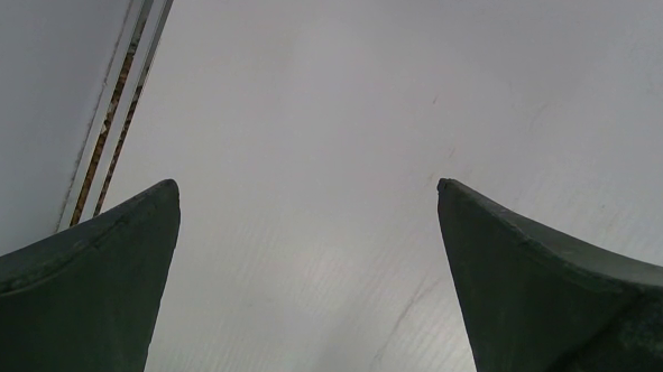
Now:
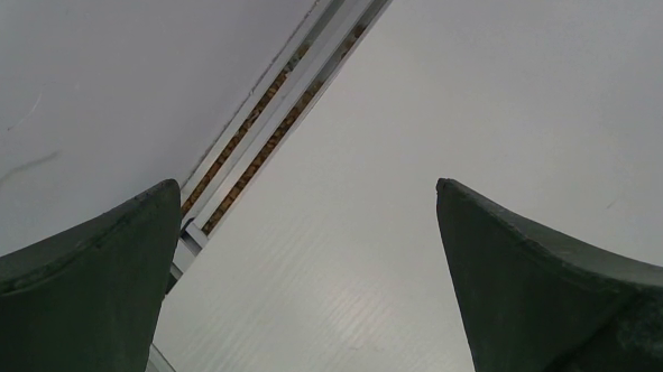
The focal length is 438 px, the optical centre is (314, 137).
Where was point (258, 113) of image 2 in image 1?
[116, 103]
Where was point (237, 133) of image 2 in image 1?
[103, 129]
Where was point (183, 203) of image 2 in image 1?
[73, 210]
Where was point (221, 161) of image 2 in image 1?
[96, 161]
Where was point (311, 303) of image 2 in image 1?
[199, 272]
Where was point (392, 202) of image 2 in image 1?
[243, 153]
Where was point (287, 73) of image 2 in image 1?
[133, 54]
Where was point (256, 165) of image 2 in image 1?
[120, 154]
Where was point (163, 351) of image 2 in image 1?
hidden
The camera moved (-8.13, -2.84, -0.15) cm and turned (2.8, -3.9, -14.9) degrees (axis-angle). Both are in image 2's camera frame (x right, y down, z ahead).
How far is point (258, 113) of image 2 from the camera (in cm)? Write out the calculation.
In image 1: (116, 103)
Lens distortion: small
With the camera's turn undone = (116, 103) rotated by (-2.8, 3.9, 14.9) degrees = (164, 81)
Parallax in x = 164 − 258 = -94 px
Pixels from centre = 164 − 314 = -150 px
Depth = (focal length × move right − pixels from centre × move ahead) / parallax = (438 × (-8.13) − (-150) × (-0.15)) / (-94) = (-3560.94 − 22.5) / (-94) = -3583.44 / (-94) = 38.1 cm
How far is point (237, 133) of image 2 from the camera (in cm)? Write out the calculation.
In image 1: (103, 129)
Lens distortion: small
With the camera's turn undone = (103, 129) rotated by (-2.8, 3.9, 14.9) degrees = (145, 102)
Parallax in x = 145 − 237 = -92 px
Pixels from centre = 145 − 314 = -169 px
Depth = (focal length × move right − pixels from centre × move ahead) / parallax = (438 × (-8.13) − (-169) × (-0.15)) / (-92) = (-3560.94 − 25.35) / (-92) = -3586.29 / (-92) = 39.0 cm
